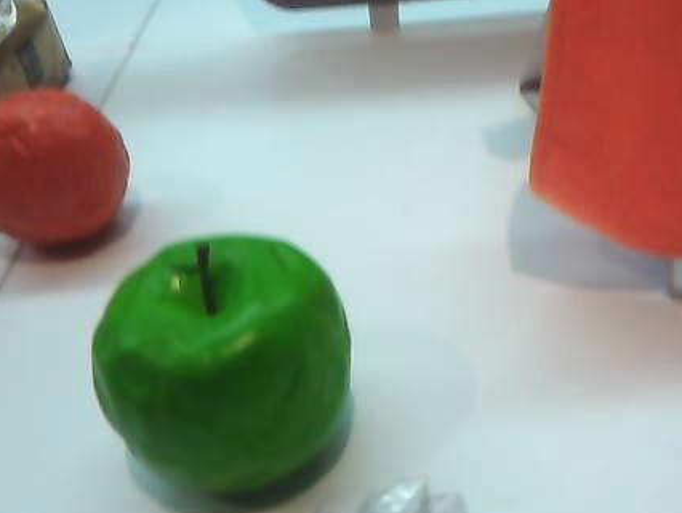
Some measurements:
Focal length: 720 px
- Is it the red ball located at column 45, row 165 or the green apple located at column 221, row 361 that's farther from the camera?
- The red ball
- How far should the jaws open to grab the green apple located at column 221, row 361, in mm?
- 78mm
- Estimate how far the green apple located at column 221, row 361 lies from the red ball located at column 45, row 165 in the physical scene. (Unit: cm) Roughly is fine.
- 18cm
